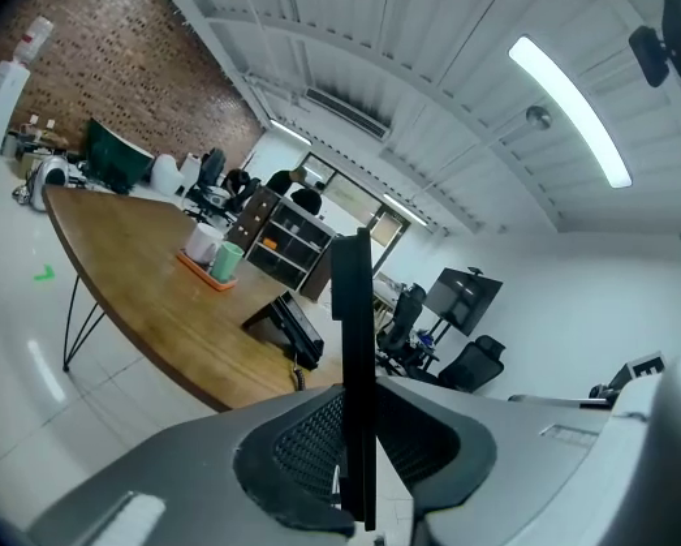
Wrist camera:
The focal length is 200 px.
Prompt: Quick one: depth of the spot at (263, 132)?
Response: 431.4 cm

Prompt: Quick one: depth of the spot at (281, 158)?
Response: 426.0 cm

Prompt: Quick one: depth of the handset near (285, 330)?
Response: 40.4 cm

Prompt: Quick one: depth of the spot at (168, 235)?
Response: 49.8 cm

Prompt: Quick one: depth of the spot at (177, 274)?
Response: 39.4 cm

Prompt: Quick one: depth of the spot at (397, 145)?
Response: 268.8 cm

